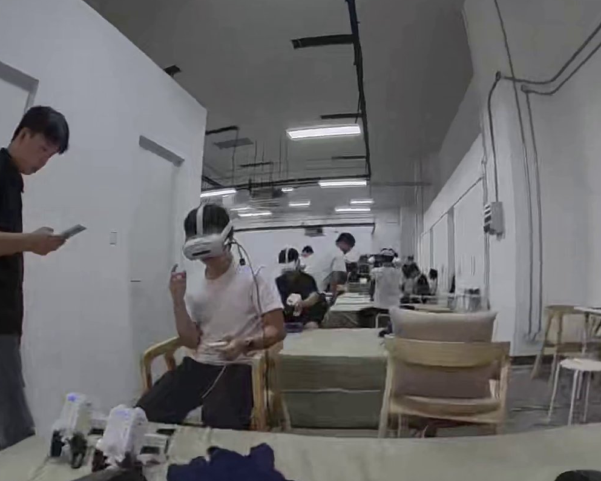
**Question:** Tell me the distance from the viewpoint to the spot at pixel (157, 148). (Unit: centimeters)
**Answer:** 322.3 cm

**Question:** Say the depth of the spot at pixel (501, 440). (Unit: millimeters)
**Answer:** 758 mm

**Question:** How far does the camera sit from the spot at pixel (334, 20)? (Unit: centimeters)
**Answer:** 522.5 cm

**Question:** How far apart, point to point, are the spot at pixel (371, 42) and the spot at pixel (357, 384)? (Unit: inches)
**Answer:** 237.4 in

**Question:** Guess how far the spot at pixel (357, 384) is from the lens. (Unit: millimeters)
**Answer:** 1883 mm

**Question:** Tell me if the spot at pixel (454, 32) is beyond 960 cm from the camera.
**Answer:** no

